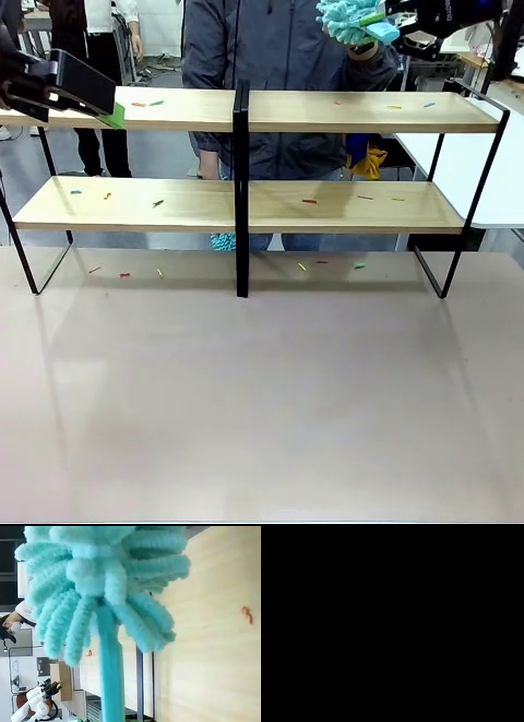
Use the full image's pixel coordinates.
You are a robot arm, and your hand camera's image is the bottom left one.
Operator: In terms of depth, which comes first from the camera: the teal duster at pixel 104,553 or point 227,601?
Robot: The teal duster at pixel 104,553.
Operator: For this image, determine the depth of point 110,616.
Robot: Approx. 11.2 cm.
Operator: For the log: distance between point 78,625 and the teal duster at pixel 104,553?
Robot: Approx. 2.9 cm.
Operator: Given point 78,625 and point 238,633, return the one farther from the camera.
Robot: Point 238,633.
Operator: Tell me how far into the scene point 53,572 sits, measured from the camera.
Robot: Approx. 11.2 cm.
